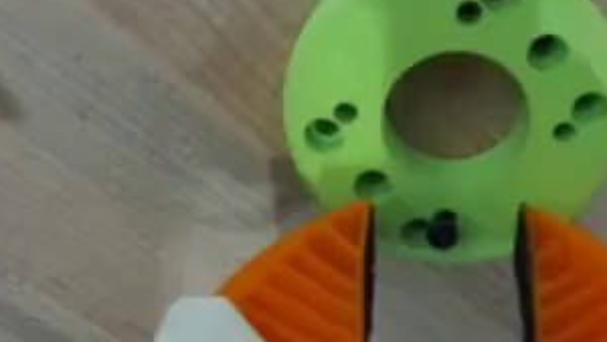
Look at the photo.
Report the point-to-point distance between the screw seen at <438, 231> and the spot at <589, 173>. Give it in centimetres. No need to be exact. about 5 cm
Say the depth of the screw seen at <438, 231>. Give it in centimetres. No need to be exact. about 21 cm
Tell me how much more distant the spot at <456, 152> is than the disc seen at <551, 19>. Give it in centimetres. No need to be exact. about 4 cm
